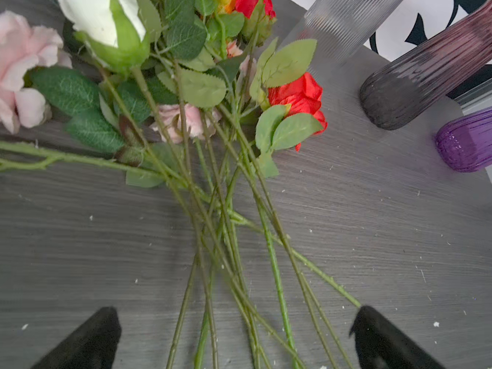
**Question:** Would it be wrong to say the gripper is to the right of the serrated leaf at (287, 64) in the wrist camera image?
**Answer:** yes

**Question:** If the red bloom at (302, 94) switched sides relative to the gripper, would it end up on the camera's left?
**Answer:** yes

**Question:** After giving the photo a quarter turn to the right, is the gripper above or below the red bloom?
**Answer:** above

